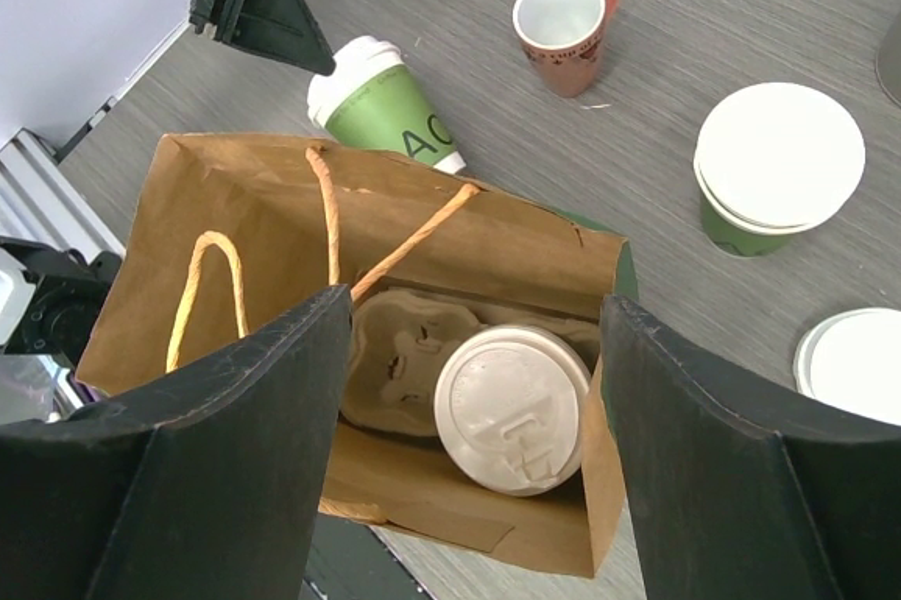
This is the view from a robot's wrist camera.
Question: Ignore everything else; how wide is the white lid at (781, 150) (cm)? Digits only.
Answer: 8.7

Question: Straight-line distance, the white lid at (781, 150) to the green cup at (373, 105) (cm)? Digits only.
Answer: 28.0

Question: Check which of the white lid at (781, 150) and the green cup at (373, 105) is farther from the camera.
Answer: green cup

